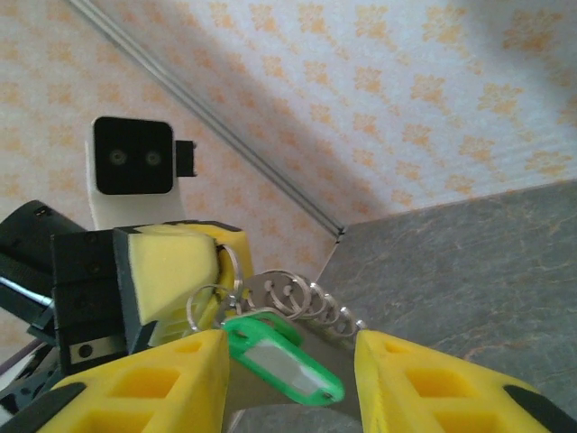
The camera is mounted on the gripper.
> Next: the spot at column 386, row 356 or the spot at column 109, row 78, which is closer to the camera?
spot at column 386, row 356
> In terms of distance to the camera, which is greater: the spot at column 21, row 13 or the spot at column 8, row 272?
spot at column 21, row 13
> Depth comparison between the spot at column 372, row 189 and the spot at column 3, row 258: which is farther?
spot at column 372, row 189
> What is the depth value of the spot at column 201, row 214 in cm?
85.3
